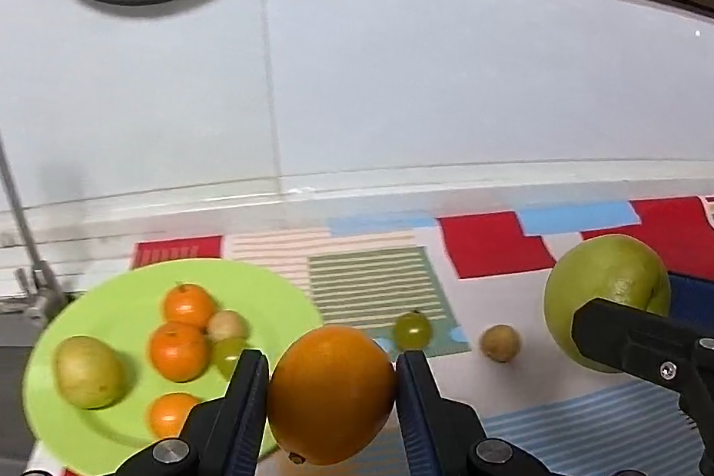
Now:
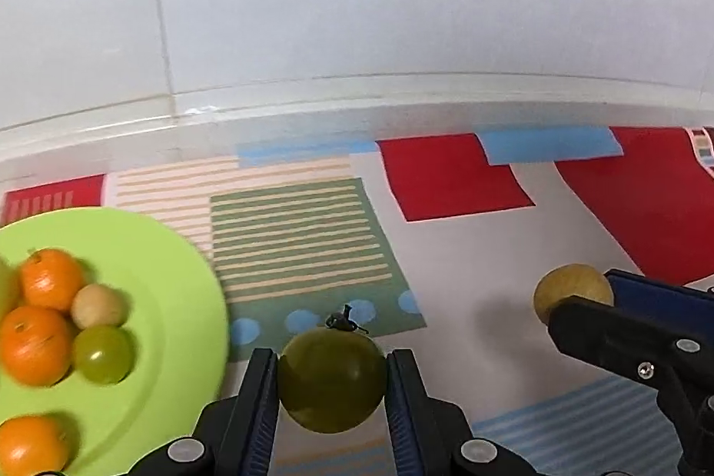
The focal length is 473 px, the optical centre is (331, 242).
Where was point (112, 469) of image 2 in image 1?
hidden
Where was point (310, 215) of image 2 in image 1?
[385, 273]
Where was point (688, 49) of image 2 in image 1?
[701, 125]
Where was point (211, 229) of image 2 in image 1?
[309, 281]
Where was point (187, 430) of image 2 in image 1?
hidden
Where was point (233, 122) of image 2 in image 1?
[326, 200]
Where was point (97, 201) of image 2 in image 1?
[217, 255]
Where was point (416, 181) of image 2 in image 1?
[467, 248]
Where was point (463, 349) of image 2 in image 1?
[496, 367]
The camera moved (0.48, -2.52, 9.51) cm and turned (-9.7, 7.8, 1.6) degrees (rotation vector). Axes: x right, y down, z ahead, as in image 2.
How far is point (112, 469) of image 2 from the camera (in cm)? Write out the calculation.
In image 1: hidden, so can't triangulate
Estimated depth: about 16.3 cm
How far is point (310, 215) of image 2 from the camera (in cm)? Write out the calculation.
In image 1: (385, 273)
Lens distortion: small
With the camera's turn undone = (385, 273) rotated by (9.7, -7.8, -1.6) degrees = (320, 192)
Disparity in y = 192 - 215 = -23 px
Pixels from centre = 192 - 242 = -50 px
Depth = (focal length * move down - pixels from centre * move ahead) / disparity = (473 * (-2.52) - (-50) * 9.51) / (-23) = (-1191.96 - (-475.5)) / (-23) = -716.46 / (-23) = 31.2 cm
